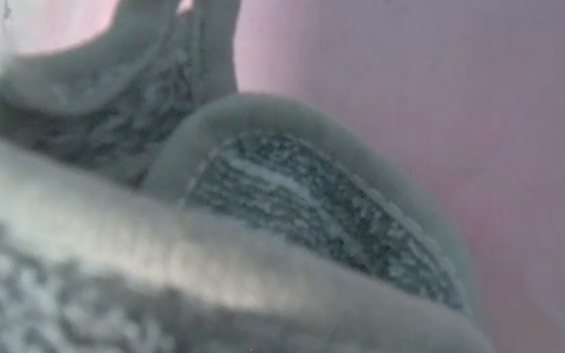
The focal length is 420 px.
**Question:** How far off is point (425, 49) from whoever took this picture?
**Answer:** 8.8 centimetres.

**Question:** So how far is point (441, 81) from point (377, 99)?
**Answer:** 1.4 centimetres.

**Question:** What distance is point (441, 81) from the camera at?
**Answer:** 8.7 centimetres.

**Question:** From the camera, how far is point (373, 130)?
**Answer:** 9.3 centimetres.

